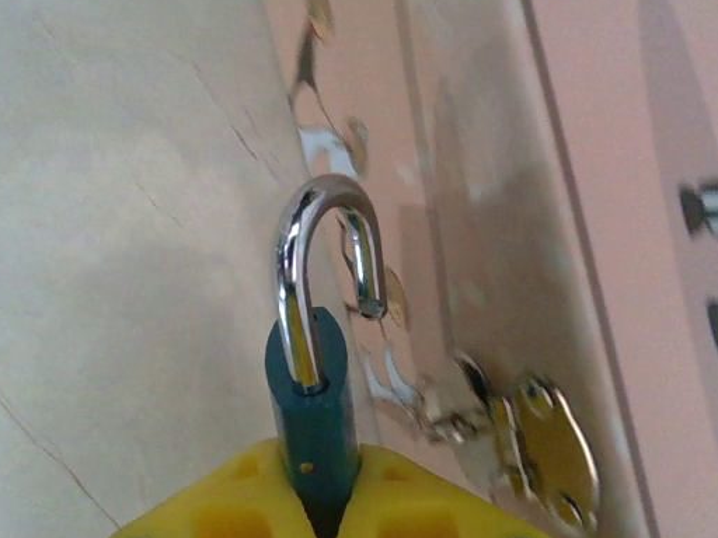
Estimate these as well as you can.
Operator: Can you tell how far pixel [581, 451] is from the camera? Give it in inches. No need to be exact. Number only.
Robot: 3
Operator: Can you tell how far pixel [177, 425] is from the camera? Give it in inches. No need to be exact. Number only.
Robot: 5
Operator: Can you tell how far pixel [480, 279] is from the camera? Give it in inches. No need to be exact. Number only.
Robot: 3
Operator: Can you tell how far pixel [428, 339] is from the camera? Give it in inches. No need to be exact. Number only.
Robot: 4
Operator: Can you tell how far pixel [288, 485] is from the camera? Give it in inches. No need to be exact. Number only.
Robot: 3
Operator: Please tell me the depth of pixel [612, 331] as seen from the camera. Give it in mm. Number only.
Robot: 66
